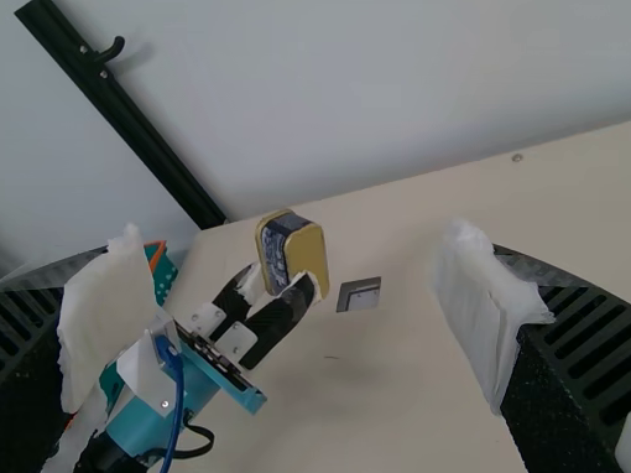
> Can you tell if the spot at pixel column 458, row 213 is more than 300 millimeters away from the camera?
Yes
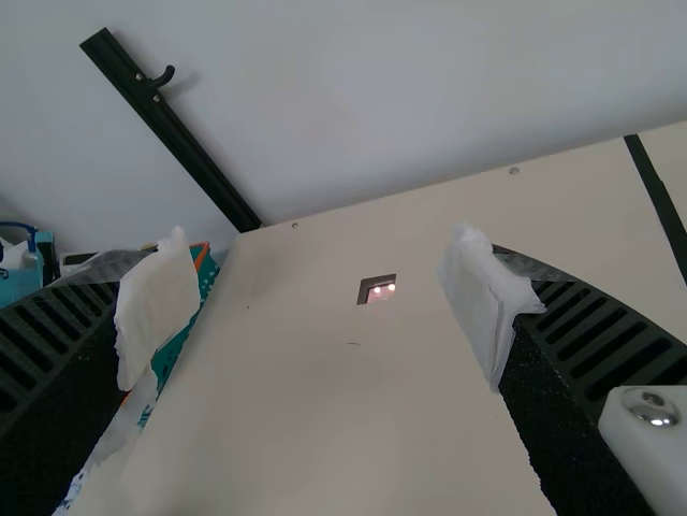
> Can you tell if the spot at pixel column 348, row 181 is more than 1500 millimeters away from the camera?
No
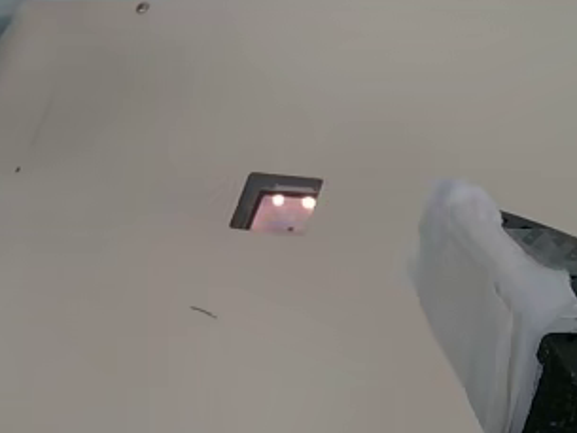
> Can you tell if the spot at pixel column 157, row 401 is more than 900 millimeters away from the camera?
No
